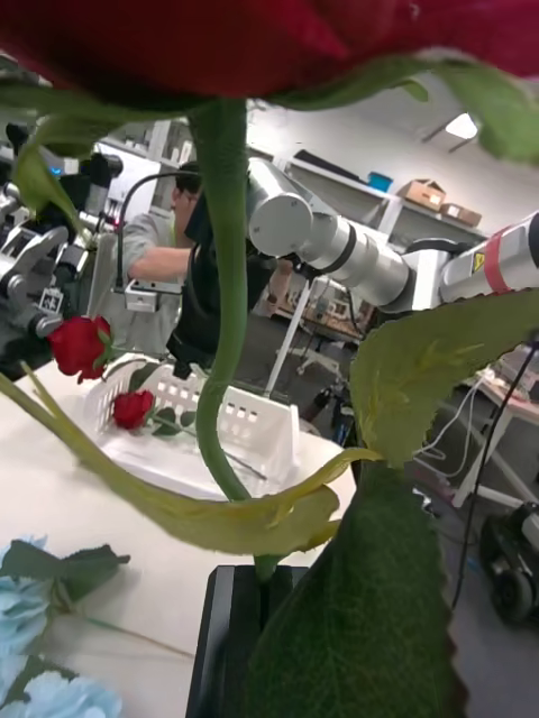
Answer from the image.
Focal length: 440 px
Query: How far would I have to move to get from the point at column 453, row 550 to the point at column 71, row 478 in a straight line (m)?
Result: About 2.198 metres.
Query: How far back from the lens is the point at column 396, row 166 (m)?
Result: Estimated at 5.639 metres.
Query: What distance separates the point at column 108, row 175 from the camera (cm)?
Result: Approximately 204.4 centimetres.
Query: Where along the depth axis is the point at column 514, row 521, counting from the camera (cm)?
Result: 228.4 centimetres from the camera.
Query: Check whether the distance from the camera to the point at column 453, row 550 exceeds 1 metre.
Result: Yep.
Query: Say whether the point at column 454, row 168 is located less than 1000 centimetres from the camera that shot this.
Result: Yep.
